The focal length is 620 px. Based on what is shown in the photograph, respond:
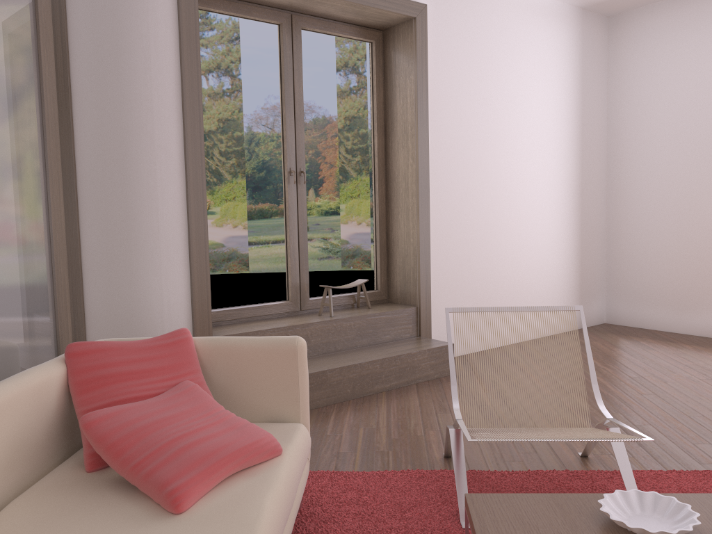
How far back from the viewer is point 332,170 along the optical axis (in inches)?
192

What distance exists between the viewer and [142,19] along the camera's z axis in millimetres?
3599

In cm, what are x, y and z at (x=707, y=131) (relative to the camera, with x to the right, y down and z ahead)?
(327, -127, 574)

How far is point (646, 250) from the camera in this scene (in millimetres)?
6289

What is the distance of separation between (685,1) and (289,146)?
4124mm

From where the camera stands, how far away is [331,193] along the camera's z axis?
489 centimetres

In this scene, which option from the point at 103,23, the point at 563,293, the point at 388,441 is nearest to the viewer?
the point at 388,441

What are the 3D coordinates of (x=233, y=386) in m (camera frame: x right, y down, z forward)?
(-0.49, 0.48, 2.46)

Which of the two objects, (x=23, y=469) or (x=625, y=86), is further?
(x=625, y=86)

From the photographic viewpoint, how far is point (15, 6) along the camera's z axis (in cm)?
233

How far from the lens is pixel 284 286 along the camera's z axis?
4669 millimetres

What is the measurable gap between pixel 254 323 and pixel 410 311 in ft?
4.25

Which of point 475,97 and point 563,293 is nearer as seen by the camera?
point 475,97

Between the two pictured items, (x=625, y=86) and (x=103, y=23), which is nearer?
(x=103, y=23)

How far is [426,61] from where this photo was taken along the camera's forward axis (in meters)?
4.89

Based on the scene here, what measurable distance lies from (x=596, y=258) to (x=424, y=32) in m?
3.16

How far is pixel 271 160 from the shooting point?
4.55m

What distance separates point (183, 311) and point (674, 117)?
498cm

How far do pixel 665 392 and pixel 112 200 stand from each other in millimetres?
3771

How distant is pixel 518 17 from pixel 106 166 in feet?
12.8

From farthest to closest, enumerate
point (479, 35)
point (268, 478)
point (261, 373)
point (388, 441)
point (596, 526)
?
1. point (479, 35)
2. point (388, 441)
3. point (261, 373)
4. point (268, 478)
5. point (596, 526)

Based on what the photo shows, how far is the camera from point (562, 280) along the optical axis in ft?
20.3

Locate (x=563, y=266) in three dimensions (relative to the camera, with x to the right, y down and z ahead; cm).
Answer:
(209, 0, 620)
